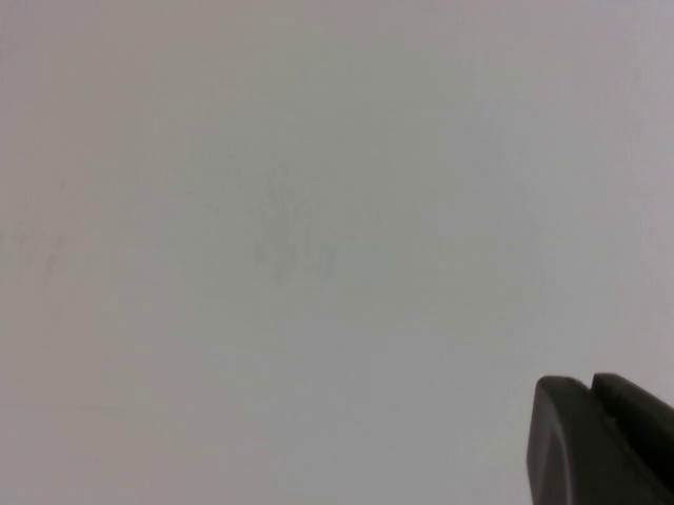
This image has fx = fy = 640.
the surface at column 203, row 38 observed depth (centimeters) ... 36
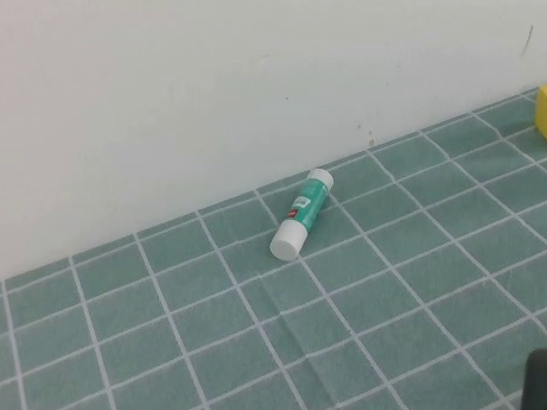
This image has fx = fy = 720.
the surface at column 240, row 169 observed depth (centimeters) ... 56
